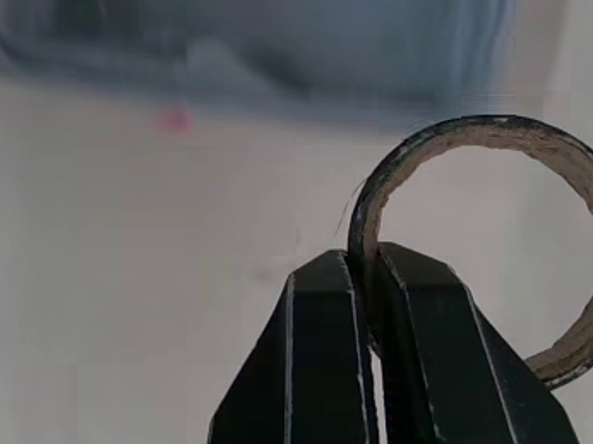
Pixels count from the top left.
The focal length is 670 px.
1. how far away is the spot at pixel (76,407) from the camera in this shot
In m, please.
In this image, the depth of the spot at pixel (76,407) is roughly 0.165 meters.
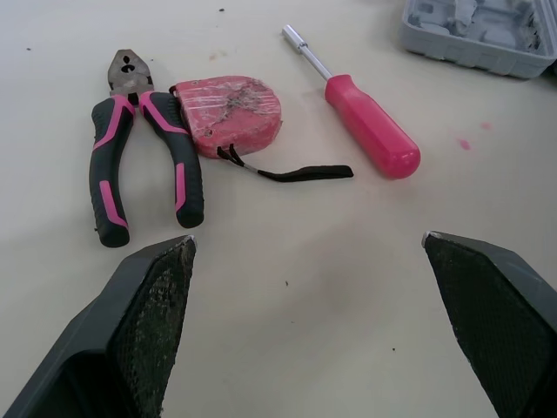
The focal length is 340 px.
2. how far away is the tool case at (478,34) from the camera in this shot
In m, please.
In this image, the depth of the tool case at (478,34) is roughly 0.277 meters.
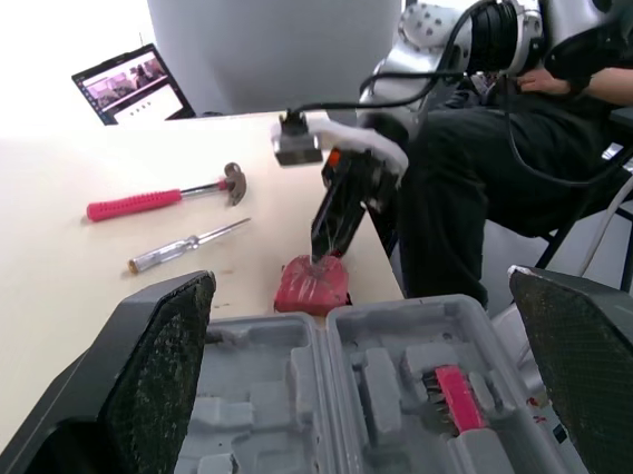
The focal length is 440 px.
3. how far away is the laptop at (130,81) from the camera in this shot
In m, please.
In this image, the depth of the laptop at (130,81) is roughly 0.982 meters.
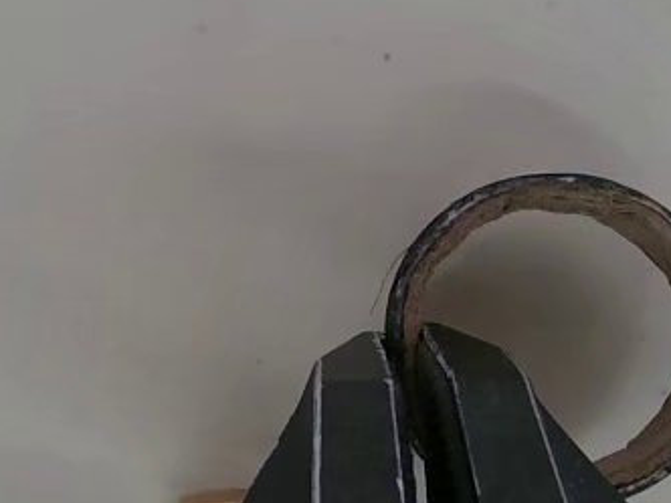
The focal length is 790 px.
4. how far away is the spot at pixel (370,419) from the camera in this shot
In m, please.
In this image, the depth of the spot at pixel (370,419) is roughly 0.073 meters.
